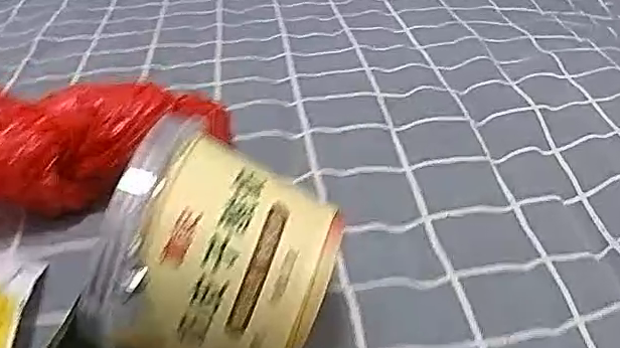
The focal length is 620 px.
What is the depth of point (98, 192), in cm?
28.1
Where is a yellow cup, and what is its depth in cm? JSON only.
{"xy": [212, 267], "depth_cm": 18.3}
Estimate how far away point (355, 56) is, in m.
0.420
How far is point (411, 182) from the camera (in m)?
0.310
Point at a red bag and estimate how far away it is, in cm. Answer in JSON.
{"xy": [56, 154], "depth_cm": 25.9}
